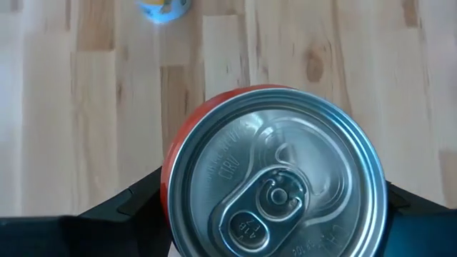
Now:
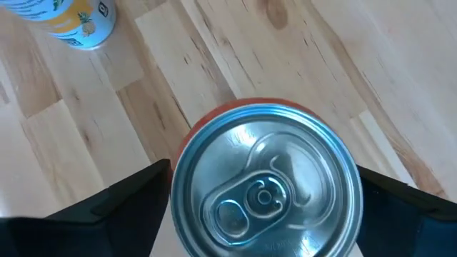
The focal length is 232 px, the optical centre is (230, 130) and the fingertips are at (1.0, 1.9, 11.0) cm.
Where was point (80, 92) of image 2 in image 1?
[131, 52]
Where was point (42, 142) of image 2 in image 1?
[81, 76]
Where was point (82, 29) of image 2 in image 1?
[161, 7]
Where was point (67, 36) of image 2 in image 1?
[146, 5]
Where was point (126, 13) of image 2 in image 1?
[197, 8]
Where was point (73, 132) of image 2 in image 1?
[111, 81]
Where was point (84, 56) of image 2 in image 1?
[148, 25]
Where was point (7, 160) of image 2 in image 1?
[46, 77]
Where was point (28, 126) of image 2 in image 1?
[76, 59]
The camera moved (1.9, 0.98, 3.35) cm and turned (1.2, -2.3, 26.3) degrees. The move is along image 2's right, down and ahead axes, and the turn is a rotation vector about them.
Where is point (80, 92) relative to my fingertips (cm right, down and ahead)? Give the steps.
In image 1: (131, 52)
Lens distortion: small
Without the rotation = (131, 52) rotated by (-1.2, 2.3, -26.3) degrees = (119, 107)
Parallax in x = 119 - 80 = 39 px
Pixels from centre = 119 - 230 = -111 px
Depth = (focal length * move right - pixels from centre * move ahead) / parallax = (232 * 1.9 - (-111) * 3.35) / 39 = (440.8 - (-371.85)) / 39 = 812.65 / 39 = 20.8 cm
Right of the camera ~ -13.6 cm
Down from the camera ~ -3.4 cm
From the fingertips = (right, down, depth) - fingertips = (-13.6, -3.4, 20.8) - (1.0, 1.9, 11.0) = (-14.6, -5.3, 9.8) cm
Between the fingers? no
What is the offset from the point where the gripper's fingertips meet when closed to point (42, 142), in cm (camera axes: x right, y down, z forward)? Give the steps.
In image 1: (81, 76)
Lens distortion: small
Without the rotation = (81, 76) rotated by (-1.2, 2.3, -26.3) degrees = (87, 150)
Parallax in x = 87 - 42 = 45 px
Pixels from centre = 87 - 230 = -143 px
Depth = (focal length * move right - pixels from centre * move ahead) / parallax = (232 * 1.9 - (-143) * 3.35) / 45 = (440.8 - (-479.05)) / 45 = 919.85 / 45 = 20.4 cm
Right of the camera ~ -16.8 cm
Down from the camera ~ 1.1 cm
From the fingertips = (right, down, depth) - fingertips = (-16.8, 1.1, 20.4) - (1.0, 1.9, 11.0) = (-17.8, -0.8, 9.4) cm
Between the fingers? no
